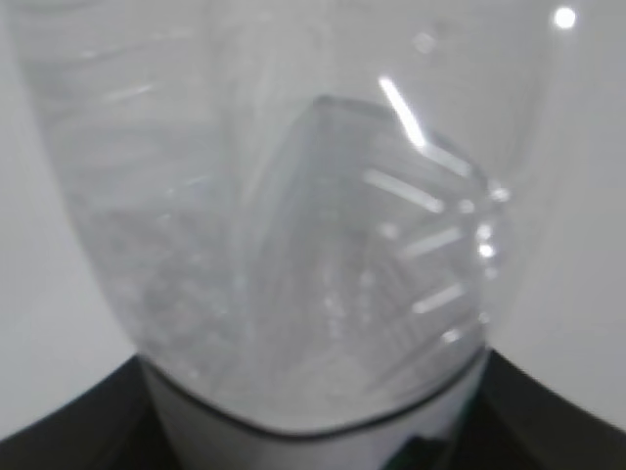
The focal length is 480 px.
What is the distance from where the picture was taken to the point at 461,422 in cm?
8.6

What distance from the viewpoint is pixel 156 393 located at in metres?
0.08

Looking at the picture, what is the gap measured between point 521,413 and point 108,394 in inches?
2.52

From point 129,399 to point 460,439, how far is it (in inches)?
2.27

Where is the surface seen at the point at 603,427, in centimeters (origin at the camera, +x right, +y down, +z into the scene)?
(4.1, 3.0, 6.8)

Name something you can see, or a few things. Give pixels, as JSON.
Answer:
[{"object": "bottle", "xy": [292, 244]}]

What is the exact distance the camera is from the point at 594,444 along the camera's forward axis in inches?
2.47

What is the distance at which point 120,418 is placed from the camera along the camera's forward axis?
70 millimetres

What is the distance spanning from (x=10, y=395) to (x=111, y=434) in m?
0.24

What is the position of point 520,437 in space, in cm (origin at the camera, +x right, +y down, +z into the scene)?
(2.8, 3.0, 6.5)

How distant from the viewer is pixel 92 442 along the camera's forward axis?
0.06 metres

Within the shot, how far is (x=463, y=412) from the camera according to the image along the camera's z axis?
85 millimetres

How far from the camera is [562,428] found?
2.65 inches

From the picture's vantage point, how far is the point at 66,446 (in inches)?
2.49

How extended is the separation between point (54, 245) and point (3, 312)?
0.141 ft
